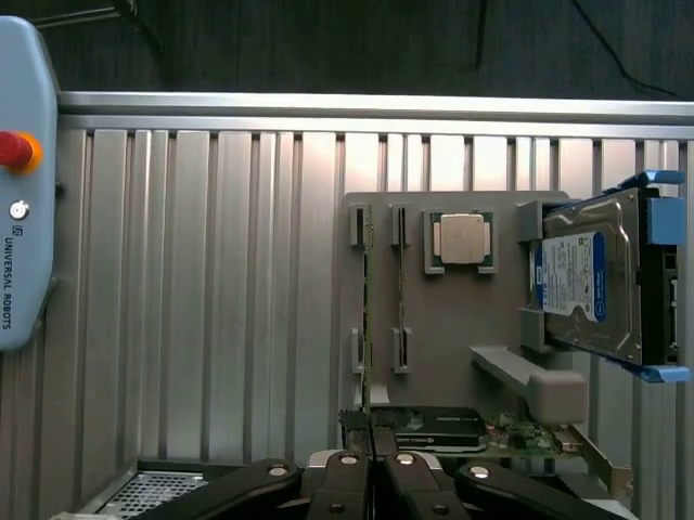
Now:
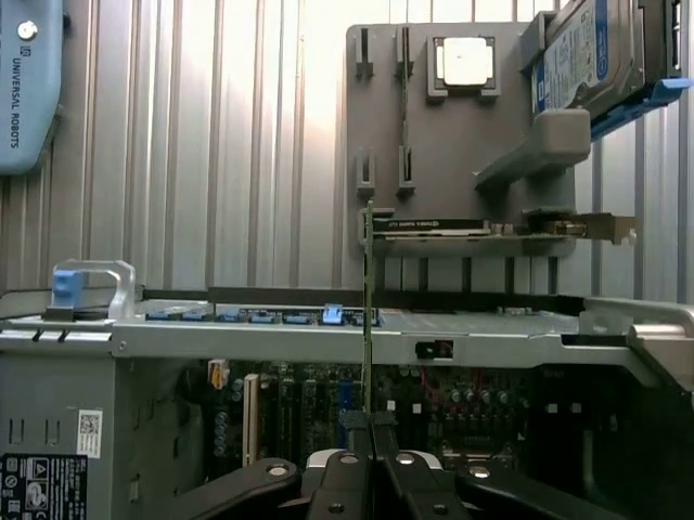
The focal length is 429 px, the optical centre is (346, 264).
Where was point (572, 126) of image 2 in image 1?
[568, 394]
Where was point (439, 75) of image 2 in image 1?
[436, 252]
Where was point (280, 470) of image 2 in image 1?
on the gripper
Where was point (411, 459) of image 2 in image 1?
on the gripper
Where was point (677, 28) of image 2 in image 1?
[674, 305]
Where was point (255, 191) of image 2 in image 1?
[249, 361]
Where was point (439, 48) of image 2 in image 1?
[436, 224]
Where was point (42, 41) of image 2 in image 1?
[34, 220]
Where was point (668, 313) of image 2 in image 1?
out of view
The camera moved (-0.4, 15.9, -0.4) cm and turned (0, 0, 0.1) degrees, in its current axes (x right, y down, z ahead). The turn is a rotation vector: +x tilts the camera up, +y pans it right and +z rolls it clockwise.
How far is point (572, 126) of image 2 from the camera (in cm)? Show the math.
In image 1: (568, 394)
Lens distortion: small
With the camera's turn undone = (568, 394) rotated by (0, 0, -0.1) degrees = (568, 394)
Parallax in y = 394 - 126 = 268 px
Pixels from centre = 394 - 264 = 130 px
Depth = (focal length · move down - pixels from centre · move ahead) / parallax = (429 · 15.9 - 130 · (-0.4)) / 268 = (6821.1 - (-52)) / 268 = 6873.1 / 268 = 25.6 cm
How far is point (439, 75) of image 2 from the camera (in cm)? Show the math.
In image 1: (436, 252)
Lens distortion: small
With the camera's turn undone = (436, 252) rotated by (0, 0, -0.1) degrees = (436, 252)
Parallax in y = 252 - 75 = 177 px
Pixels from centre = 252 - 264 = -12 px
Depth = (focal length · move down - pixels from centre · move ahead) / parallax = (429 · 15.9 - (-12) · (-0.4)) / 177 = (6821.1 - 4.8) / 177 = 6816.3 / 177 = 38.5 cm
